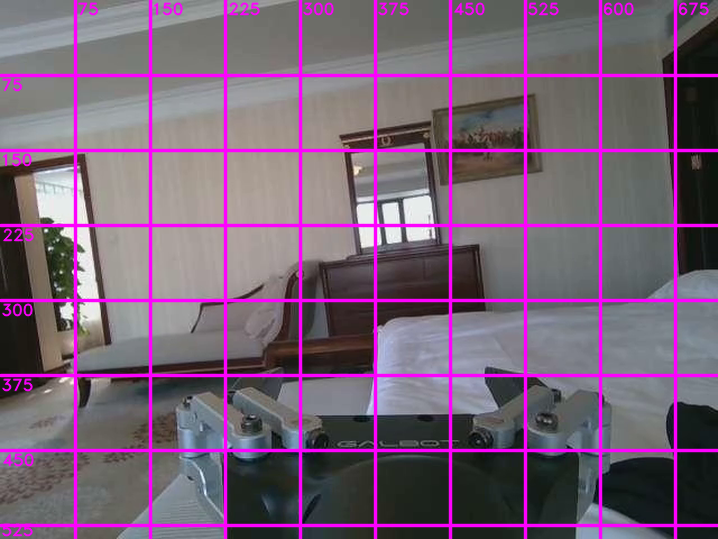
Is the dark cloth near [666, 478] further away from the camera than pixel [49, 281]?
no
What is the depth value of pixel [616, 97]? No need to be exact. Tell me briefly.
3.4 metres or so.
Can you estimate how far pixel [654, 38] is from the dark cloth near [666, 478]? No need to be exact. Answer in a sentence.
I get 4.0 metres.
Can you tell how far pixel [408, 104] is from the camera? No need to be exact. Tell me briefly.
3.6 metres or so.
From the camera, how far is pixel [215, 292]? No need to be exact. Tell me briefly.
3.9 metres or so.
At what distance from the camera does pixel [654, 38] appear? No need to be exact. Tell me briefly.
About 3.3 metres from the camera.
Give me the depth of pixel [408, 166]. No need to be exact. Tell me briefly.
Around 3.6 metres.
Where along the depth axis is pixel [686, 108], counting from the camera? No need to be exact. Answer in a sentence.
I'd estimate 3.2 metres.
